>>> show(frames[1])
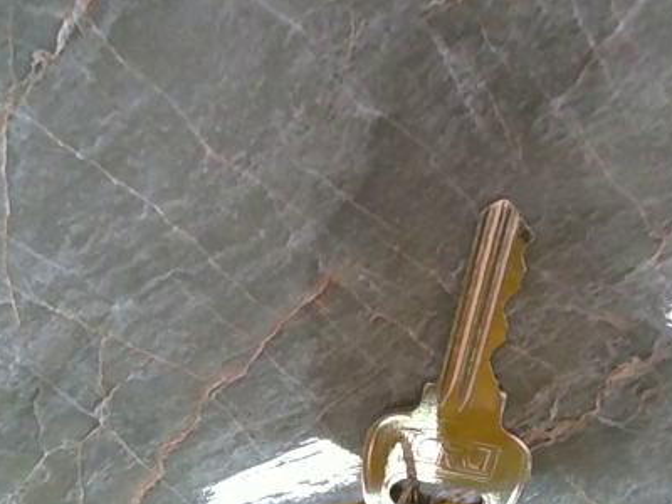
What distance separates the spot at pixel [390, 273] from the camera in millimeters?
approximately 92 mm
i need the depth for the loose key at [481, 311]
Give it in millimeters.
approximately 89 mm
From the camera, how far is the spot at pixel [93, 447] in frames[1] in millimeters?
approximately 113 mm
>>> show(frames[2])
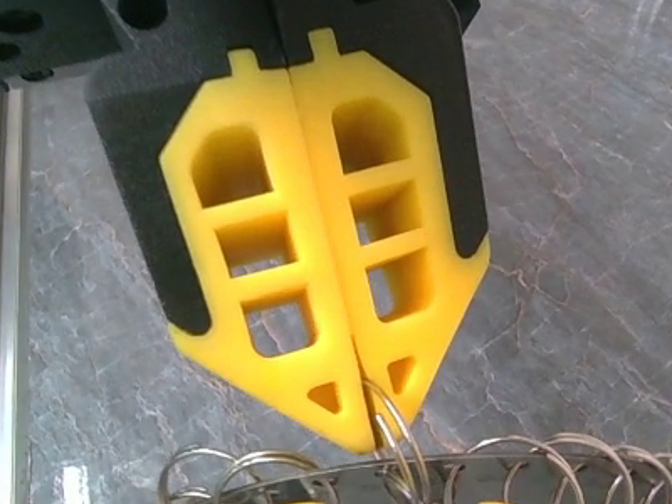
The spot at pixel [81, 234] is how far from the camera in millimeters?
approximately 367 mm
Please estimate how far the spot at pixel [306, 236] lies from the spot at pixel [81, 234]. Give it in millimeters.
approximately 297 mm
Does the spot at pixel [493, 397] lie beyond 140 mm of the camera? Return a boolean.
true
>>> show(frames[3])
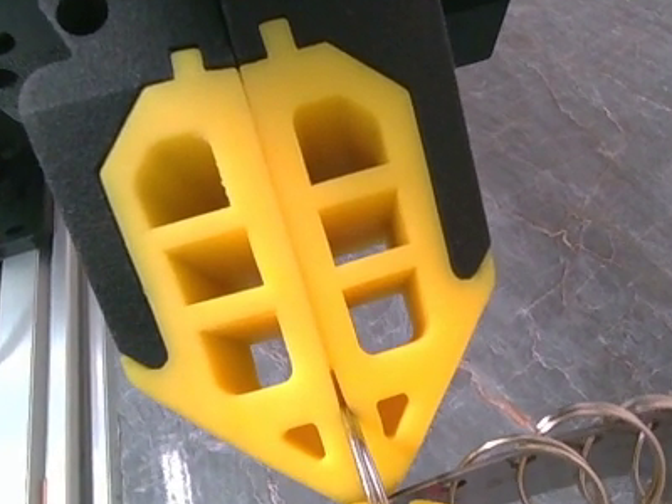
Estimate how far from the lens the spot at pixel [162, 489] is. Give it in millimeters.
approximately 295 mm
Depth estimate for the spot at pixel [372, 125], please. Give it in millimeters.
approximately 88 mm
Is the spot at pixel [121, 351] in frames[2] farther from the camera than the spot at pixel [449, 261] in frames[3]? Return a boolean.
true
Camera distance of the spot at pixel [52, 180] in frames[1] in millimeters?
approximately 99 mm
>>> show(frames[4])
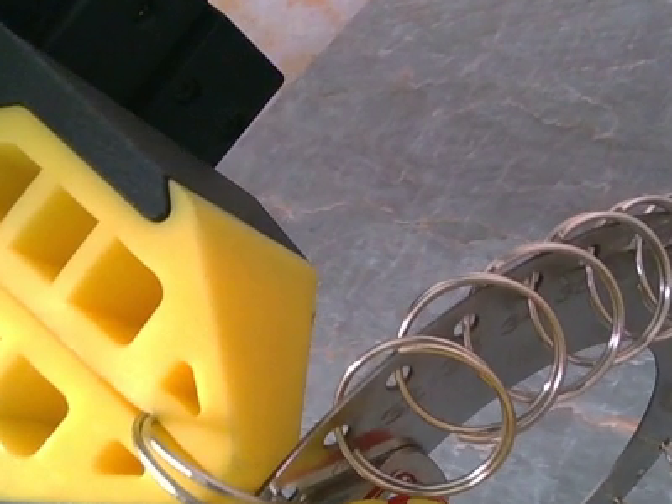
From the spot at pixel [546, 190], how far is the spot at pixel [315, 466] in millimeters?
approximately 302 mm
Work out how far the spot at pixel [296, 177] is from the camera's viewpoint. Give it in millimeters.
approximately 574 mm
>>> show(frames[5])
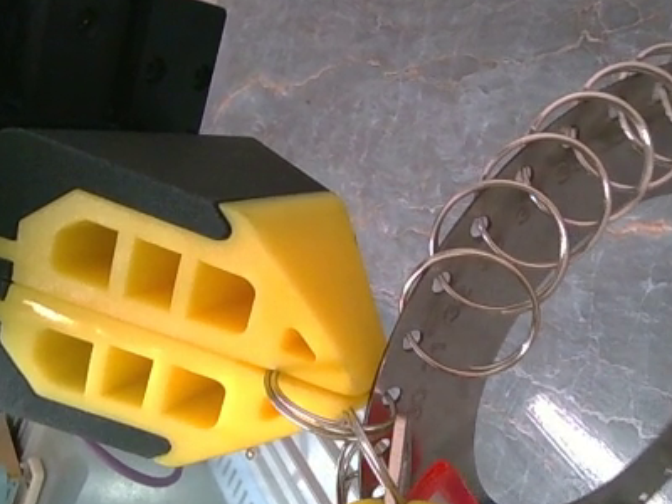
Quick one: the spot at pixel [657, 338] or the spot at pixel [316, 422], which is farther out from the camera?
the spot at pixel [657, 338]
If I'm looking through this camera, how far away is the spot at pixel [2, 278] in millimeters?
approximately 116 mm
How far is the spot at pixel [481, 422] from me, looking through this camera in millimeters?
approximately 324 mm
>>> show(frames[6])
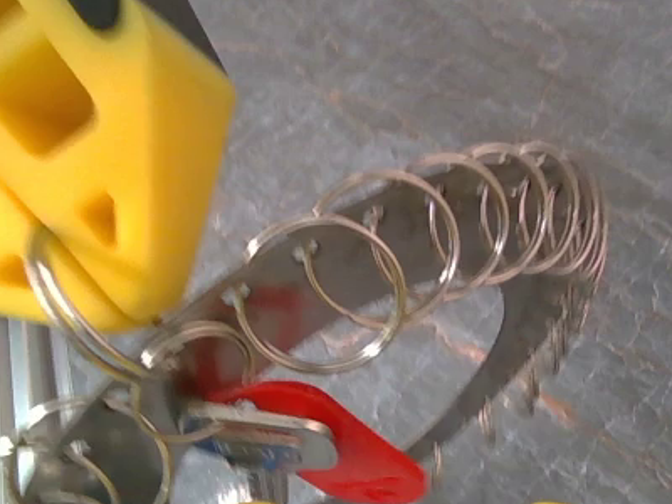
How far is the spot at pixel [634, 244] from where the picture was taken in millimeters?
approximately 263 mm
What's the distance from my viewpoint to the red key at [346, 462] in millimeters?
approximately 114 mm
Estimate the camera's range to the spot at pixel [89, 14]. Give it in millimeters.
approximately 75 mm
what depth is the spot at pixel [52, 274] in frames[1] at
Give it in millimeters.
approximately 104 mm
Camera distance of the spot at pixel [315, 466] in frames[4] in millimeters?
approximately 95 mm
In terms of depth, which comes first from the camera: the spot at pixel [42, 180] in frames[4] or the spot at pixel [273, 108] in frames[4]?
the spot at pixel [42, 180] in frames[4]
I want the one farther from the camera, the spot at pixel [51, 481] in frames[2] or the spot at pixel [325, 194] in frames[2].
the spot at pixel [51, 481] in frames[2]
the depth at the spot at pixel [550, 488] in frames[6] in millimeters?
approximately 220 mm
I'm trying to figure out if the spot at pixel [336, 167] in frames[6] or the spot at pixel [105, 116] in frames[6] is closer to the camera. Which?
the spot at pixel [105, 116] in frames[6]
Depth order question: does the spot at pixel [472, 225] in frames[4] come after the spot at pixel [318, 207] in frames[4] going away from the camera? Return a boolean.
false
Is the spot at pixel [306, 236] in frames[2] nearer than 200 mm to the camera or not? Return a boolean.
true
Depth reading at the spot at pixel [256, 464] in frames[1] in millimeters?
approximately 107 mm
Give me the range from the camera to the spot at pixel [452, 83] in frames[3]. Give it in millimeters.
approximately 86 mm
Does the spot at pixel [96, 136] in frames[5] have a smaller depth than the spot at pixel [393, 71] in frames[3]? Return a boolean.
false
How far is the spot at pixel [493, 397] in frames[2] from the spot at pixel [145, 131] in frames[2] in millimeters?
approximately 235 mm
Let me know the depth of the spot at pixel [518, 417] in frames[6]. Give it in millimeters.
approximately 239 mm
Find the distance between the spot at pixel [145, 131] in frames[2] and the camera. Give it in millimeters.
approximately 95 mm
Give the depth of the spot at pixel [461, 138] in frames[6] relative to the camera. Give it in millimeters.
approximately 335 mm
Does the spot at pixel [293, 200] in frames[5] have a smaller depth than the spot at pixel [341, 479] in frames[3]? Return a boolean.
false
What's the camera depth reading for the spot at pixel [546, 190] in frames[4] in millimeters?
approximately 363 mm
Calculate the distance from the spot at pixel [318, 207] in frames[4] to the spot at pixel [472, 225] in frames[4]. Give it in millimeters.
approximately 165 mm
